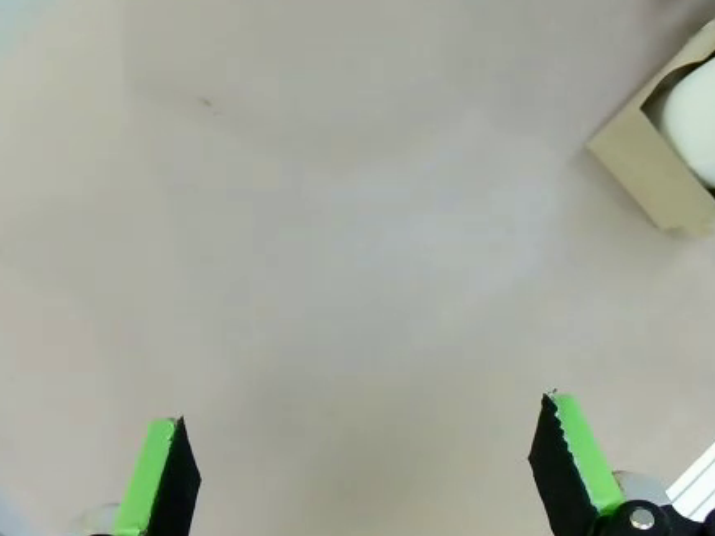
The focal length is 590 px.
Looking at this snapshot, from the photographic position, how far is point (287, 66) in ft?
1.318

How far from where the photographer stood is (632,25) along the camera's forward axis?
0.398 meters

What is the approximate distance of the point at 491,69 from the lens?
1.307ft

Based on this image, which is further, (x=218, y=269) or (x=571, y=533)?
(x=218, y=269)

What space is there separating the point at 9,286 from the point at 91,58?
0.186 metres

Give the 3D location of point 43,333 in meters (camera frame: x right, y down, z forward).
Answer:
(-0.232, 0.048, 0.398)

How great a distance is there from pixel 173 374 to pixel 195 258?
8.2 centimetres

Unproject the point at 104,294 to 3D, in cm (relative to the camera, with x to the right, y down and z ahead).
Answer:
(-18.0, 1.8, 39.8)

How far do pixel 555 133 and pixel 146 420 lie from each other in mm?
350

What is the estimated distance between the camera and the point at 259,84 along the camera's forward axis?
402 mm

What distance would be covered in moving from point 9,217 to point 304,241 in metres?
0.233

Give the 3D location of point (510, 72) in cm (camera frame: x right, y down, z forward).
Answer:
(10.9, -13.8, 39.8)

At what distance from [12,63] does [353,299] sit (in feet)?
1.104

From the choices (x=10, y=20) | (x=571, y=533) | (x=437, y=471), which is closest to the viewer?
(x=571, y=533)

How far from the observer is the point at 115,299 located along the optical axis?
0.397 meters

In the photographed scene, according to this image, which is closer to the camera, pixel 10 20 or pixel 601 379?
pixel 601 379

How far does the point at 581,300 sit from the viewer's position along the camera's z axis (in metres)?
0.389

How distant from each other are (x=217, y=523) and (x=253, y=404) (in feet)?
0.307

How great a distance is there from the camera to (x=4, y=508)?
1.308 metres

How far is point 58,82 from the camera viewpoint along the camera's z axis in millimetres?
407

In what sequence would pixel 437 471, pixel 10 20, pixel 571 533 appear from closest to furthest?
pixel 571 533 < pixel 437 471 < pixel 10 20

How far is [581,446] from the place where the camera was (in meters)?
0.112
